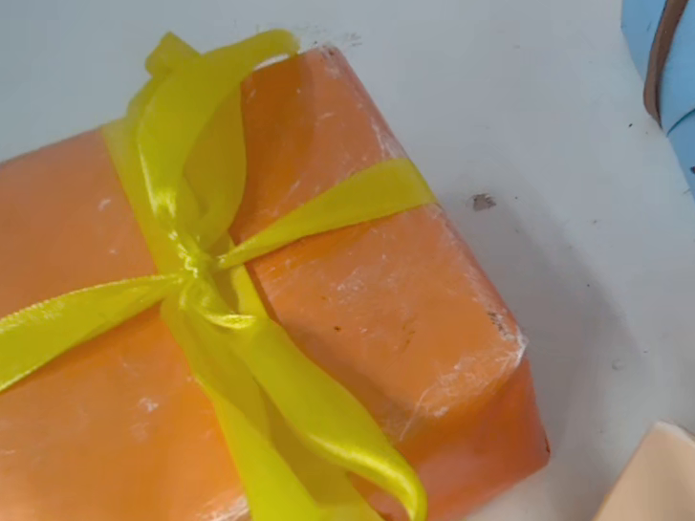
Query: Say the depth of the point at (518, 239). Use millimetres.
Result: The depth is 273 millimetres.
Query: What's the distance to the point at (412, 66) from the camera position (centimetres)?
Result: The point at (412, 66) sits about 34.9 centimetres away.
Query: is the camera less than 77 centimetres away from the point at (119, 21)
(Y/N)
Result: Y
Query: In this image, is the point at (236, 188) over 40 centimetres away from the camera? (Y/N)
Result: N
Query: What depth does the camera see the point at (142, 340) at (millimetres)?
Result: Around 186 millimetres.
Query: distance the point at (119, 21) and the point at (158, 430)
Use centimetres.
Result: I get 30.7 centimetres.
